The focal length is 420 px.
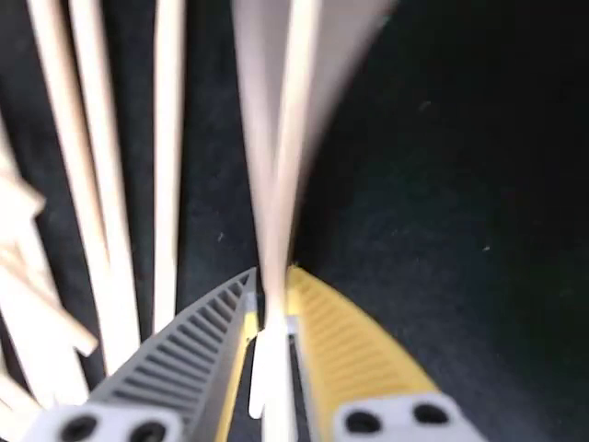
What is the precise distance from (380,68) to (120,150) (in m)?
0.07

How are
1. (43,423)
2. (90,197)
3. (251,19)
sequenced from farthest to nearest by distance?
1. (90,197)
2. (251,19)
3. (43,423)

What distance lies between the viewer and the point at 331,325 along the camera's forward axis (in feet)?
0.34

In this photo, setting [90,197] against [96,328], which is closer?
[90,197]

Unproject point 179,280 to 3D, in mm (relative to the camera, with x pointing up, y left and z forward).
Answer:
(-21, 34, 133)

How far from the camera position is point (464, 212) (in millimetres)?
115

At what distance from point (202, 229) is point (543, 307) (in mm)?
104

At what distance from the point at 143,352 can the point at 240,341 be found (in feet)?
0.08

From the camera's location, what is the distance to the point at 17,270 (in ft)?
0.44

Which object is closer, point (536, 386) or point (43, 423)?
point (43, 423)

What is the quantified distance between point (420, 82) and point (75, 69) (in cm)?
8.9

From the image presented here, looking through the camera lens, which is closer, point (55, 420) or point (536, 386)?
point (55, 420)

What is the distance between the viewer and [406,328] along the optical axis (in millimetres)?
132

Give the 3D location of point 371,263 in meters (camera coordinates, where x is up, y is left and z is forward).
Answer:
(-0.014, -0.026, 0.124)

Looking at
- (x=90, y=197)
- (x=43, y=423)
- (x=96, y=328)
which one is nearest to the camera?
(x=43, y=423)

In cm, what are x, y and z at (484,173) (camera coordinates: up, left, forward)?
(1.1, -5.3, 11.0)

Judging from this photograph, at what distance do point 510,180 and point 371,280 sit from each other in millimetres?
47

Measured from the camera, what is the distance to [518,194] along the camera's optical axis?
112 mm

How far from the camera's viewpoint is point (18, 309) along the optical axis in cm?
14.2

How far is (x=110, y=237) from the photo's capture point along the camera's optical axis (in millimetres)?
125

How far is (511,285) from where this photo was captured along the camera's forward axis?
12.3 cm

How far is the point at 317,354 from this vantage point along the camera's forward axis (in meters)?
0.10
